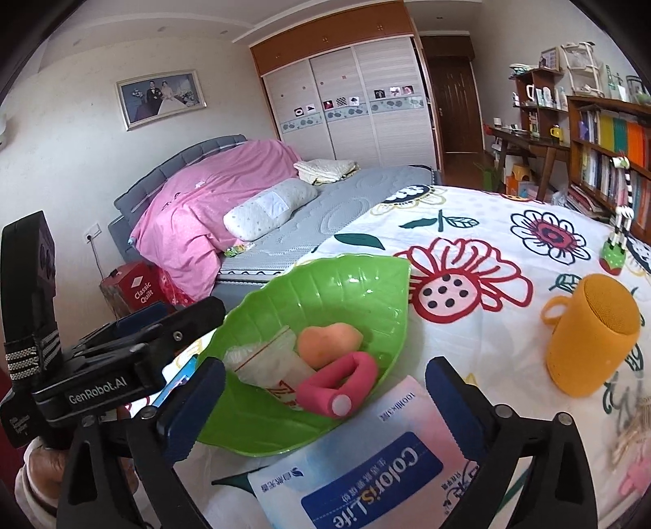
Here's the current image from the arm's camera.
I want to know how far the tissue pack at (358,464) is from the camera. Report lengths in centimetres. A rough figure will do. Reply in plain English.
The tissue pack at (358,464) appears at a camera distance of 11 centimetres.
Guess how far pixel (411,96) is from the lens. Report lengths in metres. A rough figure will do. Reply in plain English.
In camera coordinates, pixel (411,96) has a depth of 2.41 metres.
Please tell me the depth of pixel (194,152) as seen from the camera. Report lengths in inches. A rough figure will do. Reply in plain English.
The camera sees pixel (194,152) at a depth of 77 inches.
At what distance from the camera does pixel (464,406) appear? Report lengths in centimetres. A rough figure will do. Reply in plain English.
Pixel (464,406) appears at a camera distance of 7 centimetres.
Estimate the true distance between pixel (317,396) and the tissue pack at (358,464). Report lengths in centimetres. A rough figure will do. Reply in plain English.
The actual distance between pixel (317,396) and the tissue pack at (358,464) is close to 5 centimetres.
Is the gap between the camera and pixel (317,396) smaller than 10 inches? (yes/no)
yes
